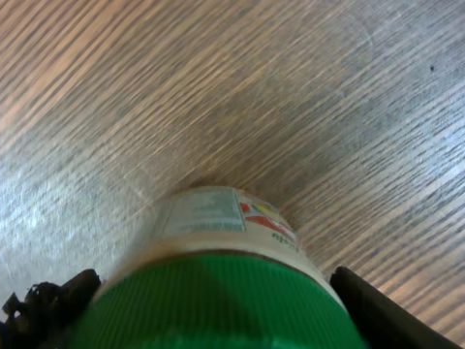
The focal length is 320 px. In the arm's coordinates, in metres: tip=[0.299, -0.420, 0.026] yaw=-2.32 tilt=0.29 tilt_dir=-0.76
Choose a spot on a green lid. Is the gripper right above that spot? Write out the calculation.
Green lid: pixel (202, 301)
Where the gripper would land: (215, 243)
Error right in the picture ≈ -0.002 m
Error up in the picture ≈ 0.014 m (measured parallel to the ground, though from here the point appears below the landing spot)
Picture right, in the arm's axes = (cos(yaw), sin(yaw)) = (cos(-2.32), sin(-2.32)) = (-0.681, -0.732)
Picture up, in the arm's axes = (-sin(yaw), cos(yaw)) = (0.732, -0.681)
Move = error right × picture right + error up × picture up = -0.002 × (-0.681, -0.732) + 0.014 × (0.732, -0.681) = (0.012, -0.008) m
New position = tip + move = (0.299, -0.420) + (0.012, -0.008) = (0.311, -0.428) m
Distance to move = √(0.012² + (-0.008)²) = 0.014 m
Lined up (within 0.02 m)? 0.014 < 0.02, so yes
